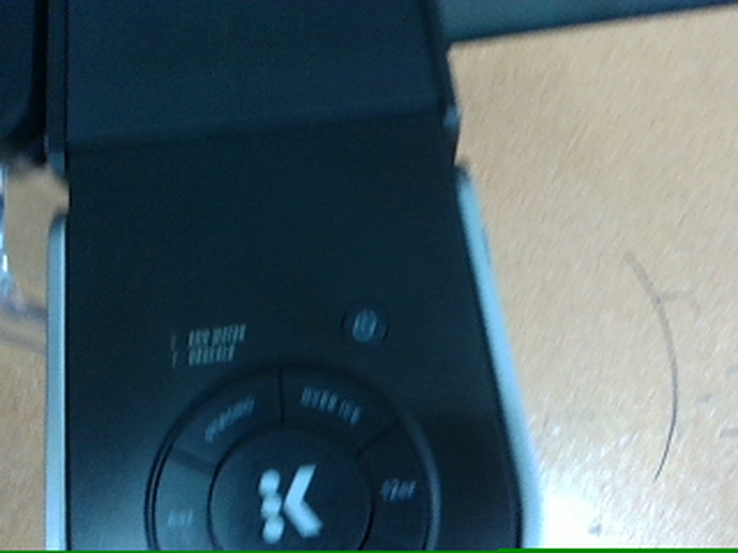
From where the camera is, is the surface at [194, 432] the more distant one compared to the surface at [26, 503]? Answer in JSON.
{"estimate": false}
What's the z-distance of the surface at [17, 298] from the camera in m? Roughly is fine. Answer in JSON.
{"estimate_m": 0.24}
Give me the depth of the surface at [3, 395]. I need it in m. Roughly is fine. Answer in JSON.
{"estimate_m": 0.49}
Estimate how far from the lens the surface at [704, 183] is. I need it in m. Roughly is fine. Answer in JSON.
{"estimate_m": 0.52}
